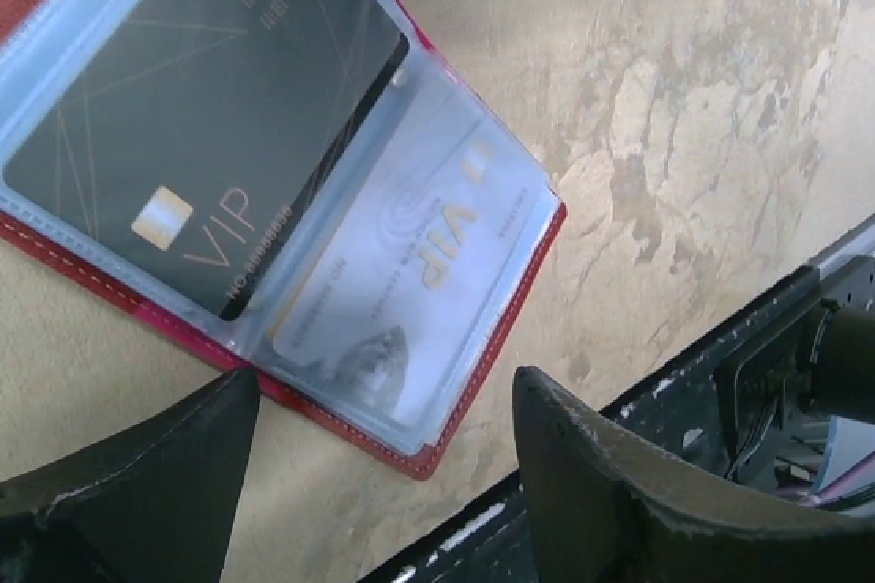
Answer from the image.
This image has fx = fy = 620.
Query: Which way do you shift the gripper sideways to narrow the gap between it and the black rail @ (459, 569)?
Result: Right
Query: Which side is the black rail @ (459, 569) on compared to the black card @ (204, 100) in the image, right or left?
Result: Right
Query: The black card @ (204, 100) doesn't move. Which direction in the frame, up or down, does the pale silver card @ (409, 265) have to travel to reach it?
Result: Up
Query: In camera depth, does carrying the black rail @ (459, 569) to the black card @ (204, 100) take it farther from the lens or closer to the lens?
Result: Closer
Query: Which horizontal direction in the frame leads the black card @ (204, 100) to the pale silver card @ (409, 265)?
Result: Right
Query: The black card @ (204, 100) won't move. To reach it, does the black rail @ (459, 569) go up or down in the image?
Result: Up
